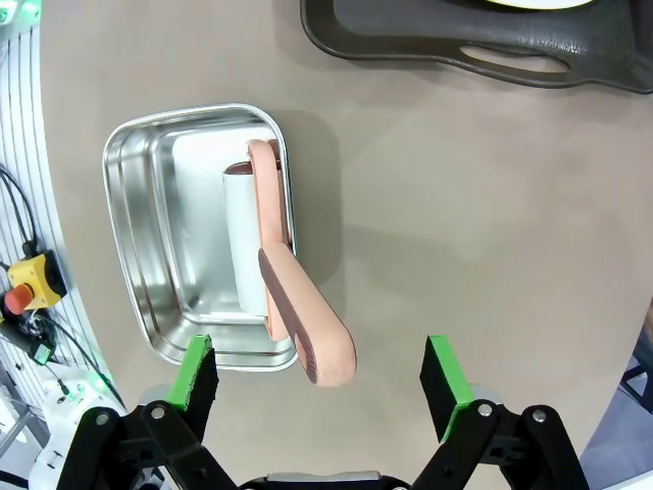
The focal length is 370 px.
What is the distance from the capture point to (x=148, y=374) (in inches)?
13.80

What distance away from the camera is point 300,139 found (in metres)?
0.255

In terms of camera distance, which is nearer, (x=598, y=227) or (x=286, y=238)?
(x=286, y=238)

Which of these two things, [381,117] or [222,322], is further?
[222,322]

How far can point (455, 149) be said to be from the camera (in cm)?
24.9

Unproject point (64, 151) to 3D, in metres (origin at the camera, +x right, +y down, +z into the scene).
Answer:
(-0.237, -0.089, 0.267)

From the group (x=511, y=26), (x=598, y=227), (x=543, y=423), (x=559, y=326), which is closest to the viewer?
(x=543, y=423)

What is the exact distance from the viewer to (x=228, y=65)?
238 millimetres

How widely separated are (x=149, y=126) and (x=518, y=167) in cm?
26.4

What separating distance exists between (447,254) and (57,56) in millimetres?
381

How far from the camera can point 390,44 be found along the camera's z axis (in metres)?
0.211

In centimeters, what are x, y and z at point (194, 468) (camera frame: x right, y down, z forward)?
(-2.9, 4.8, 6.8)

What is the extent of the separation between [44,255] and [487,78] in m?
0.609

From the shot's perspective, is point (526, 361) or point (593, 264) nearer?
point (593, 264)

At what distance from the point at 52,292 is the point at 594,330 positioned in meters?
0.711

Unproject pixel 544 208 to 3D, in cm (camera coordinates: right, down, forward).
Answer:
(17.1, -3.3, 25.8)

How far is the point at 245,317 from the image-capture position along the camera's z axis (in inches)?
11.97

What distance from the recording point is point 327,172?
10.31 inches

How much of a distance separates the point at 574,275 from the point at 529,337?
0.233 ft

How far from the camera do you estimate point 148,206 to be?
26.4 centimetres

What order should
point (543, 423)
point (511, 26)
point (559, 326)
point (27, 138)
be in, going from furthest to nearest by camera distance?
point (27, 138) → point (559, 326) → point (511, 26) → point (543, 423)

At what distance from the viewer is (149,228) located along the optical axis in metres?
0.267

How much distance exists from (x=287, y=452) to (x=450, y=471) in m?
0.364
